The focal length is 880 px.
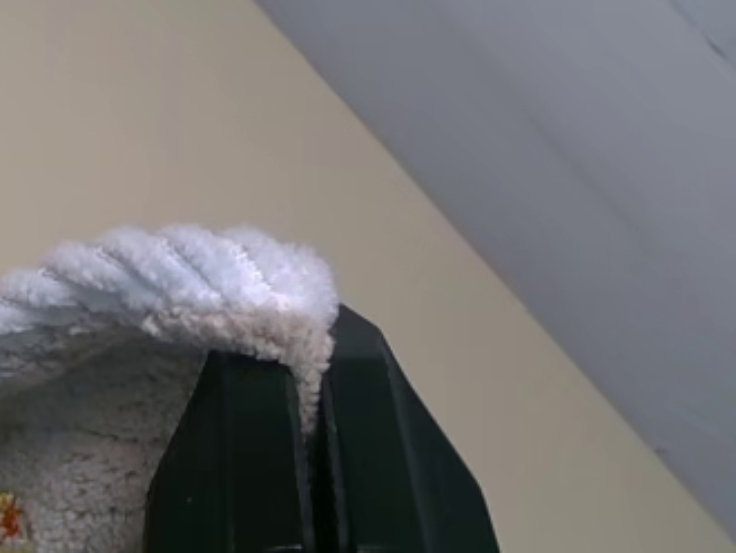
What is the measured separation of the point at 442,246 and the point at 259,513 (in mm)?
819

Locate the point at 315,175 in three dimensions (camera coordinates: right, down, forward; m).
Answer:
(-0.049, -0.093, 0.815)

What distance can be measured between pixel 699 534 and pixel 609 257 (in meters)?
0.318

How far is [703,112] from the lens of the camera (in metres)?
0.982

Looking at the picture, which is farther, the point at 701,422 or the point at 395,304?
the point at 701,422

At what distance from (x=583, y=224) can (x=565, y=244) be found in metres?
0.031

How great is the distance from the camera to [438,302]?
2.694 feet

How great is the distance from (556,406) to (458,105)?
396 millimetres

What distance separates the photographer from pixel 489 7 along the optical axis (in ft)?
3.355

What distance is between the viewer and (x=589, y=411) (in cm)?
89.2

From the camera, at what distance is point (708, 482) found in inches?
43.49

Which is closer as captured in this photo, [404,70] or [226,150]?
[226,150]

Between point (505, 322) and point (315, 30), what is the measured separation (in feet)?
1.495

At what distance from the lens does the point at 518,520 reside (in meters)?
0.696

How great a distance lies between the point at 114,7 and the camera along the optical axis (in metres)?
0.754

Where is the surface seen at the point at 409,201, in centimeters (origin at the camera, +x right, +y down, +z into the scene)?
(4.0, -7.6, 91.7)

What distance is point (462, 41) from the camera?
1045 mm

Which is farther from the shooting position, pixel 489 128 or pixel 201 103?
pixel 489 128

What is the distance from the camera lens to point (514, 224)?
1090 millimetres

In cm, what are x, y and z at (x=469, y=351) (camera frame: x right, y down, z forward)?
(8.7, 6.6, 80.4)

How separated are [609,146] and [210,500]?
3.257ft
